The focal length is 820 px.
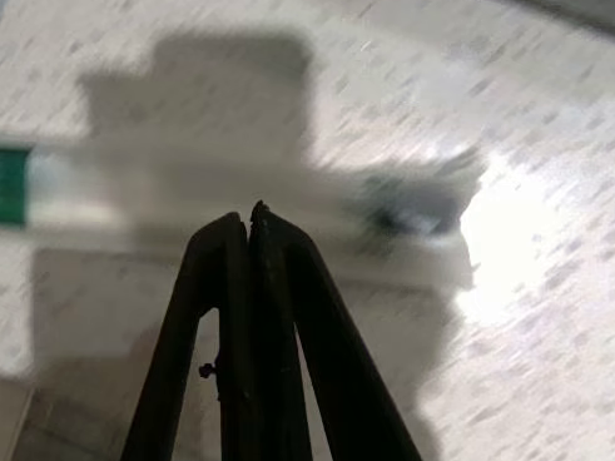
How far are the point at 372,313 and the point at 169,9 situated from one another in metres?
0.110

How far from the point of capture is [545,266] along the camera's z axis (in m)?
0.244

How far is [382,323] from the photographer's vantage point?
24.6 cm

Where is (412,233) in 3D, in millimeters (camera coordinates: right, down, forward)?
(28, 1, 232)

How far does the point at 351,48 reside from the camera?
0.798ft

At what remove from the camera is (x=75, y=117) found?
24.6 cm

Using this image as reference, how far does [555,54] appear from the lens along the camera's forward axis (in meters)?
0.242

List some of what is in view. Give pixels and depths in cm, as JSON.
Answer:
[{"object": "long slim packet", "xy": [132, 189], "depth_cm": 23.3}]

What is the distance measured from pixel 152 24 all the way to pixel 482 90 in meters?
0.099

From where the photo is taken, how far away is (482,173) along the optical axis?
0.800 ft

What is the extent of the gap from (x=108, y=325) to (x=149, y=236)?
35 millimetres

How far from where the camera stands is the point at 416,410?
0.246 m

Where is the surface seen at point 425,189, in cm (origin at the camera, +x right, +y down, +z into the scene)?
(3.1, -1.1, 23.0)

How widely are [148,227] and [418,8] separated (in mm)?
100

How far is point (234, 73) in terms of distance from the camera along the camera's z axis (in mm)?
244
